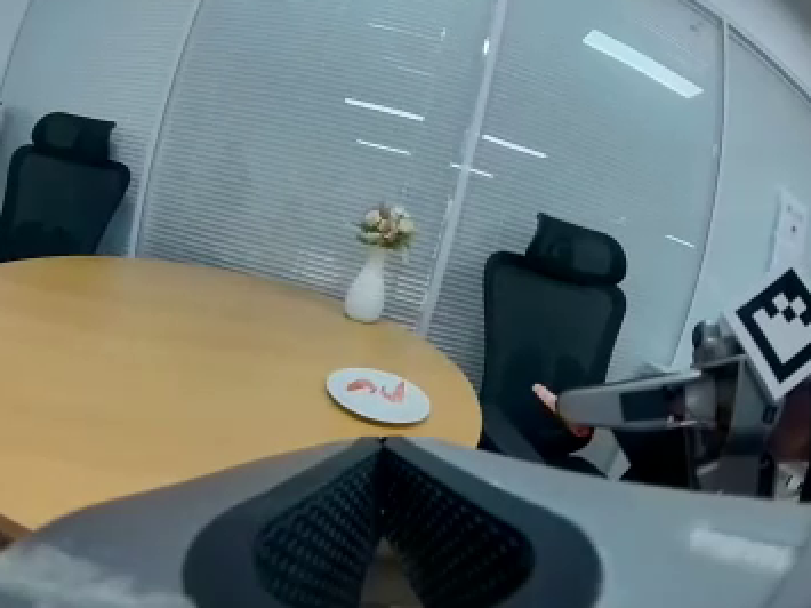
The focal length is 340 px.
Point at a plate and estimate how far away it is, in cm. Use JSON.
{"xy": [378, 396], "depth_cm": 47.9}
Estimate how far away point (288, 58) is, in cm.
106.5
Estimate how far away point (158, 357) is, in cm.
42.5
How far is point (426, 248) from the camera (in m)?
1.11
